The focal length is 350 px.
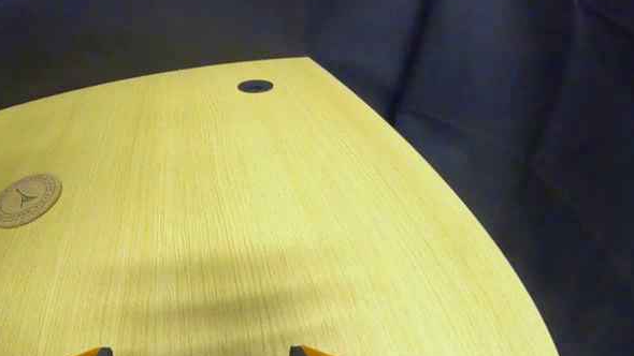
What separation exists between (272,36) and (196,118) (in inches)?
10.57

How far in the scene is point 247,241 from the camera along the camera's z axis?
25.1 centimetres

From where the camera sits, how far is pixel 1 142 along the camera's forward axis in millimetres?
348

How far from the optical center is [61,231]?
0.769 feet

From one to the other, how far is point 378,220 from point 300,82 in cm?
31.4

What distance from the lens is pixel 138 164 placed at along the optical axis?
322 millimetres

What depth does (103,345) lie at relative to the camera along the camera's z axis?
0.16 m

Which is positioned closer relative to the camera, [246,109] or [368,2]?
[246,109]

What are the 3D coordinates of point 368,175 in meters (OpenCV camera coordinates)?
(0.050, -0.003, 0.331)

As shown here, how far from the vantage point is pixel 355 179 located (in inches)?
12.75

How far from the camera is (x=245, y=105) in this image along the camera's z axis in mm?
439

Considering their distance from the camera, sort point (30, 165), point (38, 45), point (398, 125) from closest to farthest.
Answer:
point (30, 165)
point (38, 45)
point (398, 125)

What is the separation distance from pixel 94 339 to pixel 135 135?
0.930 ft

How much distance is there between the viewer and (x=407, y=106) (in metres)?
0.62

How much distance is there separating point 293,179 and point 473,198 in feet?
1.41

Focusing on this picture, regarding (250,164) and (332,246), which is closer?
(332,246)

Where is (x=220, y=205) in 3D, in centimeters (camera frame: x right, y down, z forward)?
(-8.0, 2.6, 28.1)

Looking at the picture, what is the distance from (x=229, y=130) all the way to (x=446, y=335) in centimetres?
32.1

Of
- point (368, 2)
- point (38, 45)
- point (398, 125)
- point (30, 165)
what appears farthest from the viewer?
point (398, 125)

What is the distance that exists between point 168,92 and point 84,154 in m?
0.19

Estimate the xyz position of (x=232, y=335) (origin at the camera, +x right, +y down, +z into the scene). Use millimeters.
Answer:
(-45, 108, 186)

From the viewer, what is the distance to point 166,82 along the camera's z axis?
19.88 inches
